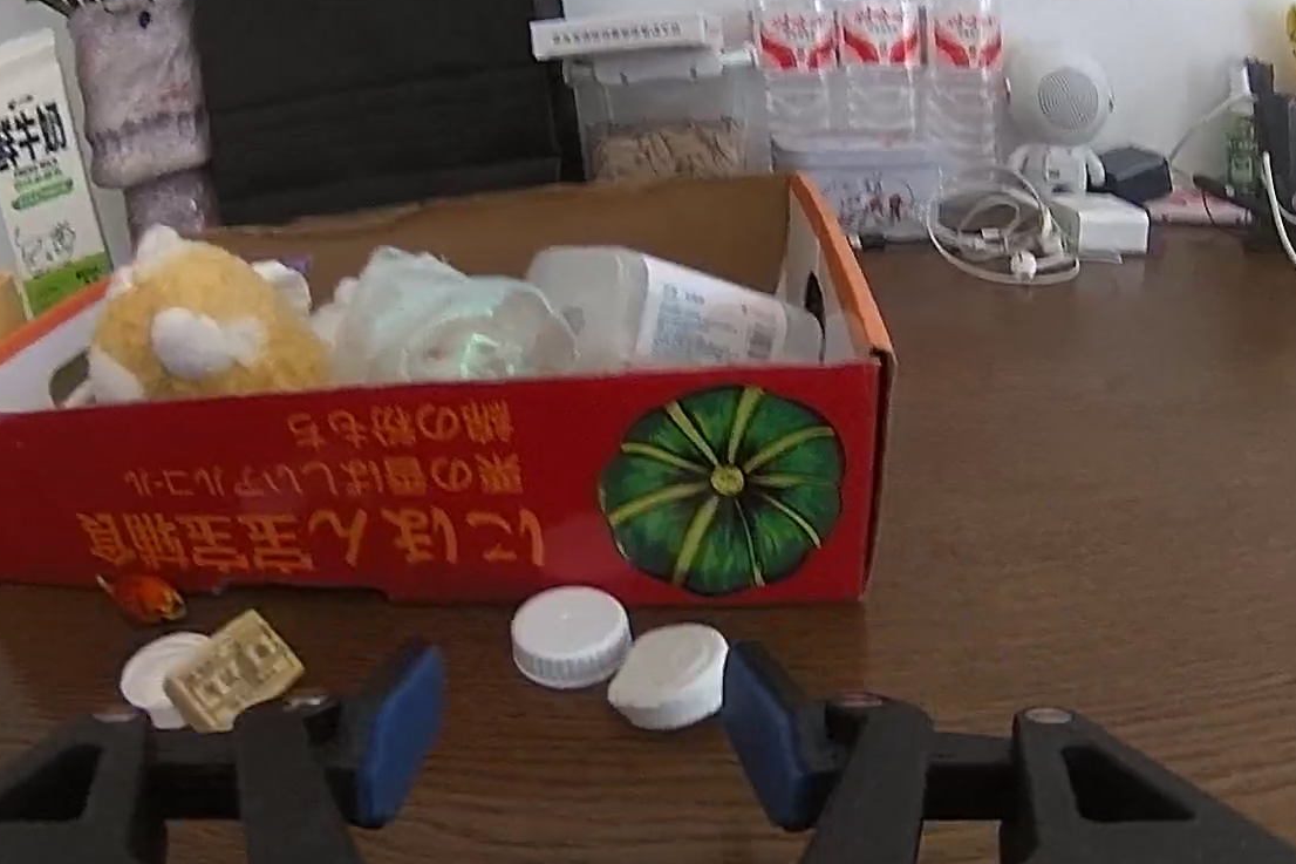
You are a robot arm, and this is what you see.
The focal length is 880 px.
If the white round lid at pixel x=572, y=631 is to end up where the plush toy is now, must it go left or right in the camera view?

left

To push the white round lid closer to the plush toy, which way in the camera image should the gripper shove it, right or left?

left

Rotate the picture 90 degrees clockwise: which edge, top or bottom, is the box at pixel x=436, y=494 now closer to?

top

